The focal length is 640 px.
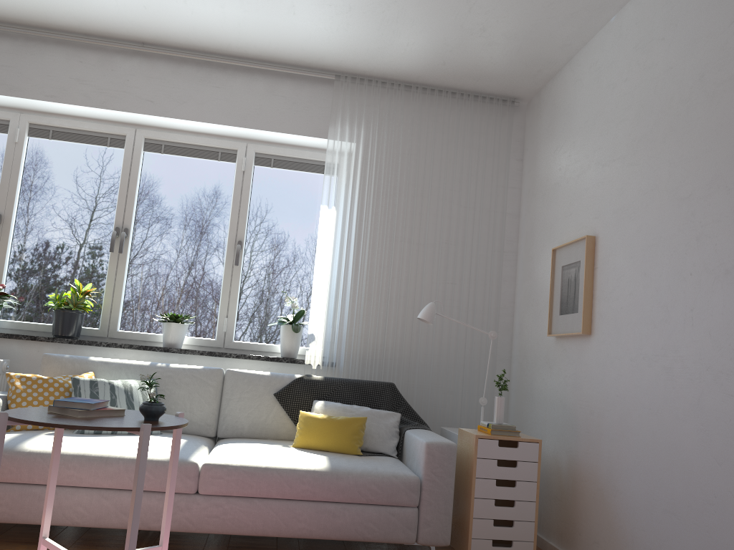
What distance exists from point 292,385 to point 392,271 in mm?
1043

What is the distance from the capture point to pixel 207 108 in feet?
14.0

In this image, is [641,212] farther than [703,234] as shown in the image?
Yes

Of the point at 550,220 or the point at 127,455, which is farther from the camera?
the point at 550,220

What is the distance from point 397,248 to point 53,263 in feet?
7.58

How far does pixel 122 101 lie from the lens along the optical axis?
165 inches

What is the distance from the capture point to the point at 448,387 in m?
4.24

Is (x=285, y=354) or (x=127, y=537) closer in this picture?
(x=127, y=537)

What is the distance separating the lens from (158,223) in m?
4.39

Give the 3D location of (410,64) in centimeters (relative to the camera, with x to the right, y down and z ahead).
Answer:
(28, -145, 415)

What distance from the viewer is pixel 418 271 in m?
4.29

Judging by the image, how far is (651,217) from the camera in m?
2.86

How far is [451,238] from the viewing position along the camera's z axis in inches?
171

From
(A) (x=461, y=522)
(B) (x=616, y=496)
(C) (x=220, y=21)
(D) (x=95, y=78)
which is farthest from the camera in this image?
(D) (x=95, y=78)

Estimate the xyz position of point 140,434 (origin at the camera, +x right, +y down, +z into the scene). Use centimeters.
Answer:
(-73, 48, 206)

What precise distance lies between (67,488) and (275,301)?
1920 millimetres

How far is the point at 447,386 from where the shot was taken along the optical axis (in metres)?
4.24

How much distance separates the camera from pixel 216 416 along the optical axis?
146 inches

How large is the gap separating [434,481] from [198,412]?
1.44m

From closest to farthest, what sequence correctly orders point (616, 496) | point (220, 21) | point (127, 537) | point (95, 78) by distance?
point (127, 537) → point (616, 496) → point (220, 21) → point (95, 78)

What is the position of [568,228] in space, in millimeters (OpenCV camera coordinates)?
(1173, -338, 3695)

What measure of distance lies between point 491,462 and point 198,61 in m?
3.18

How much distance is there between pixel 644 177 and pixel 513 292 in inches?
62.8
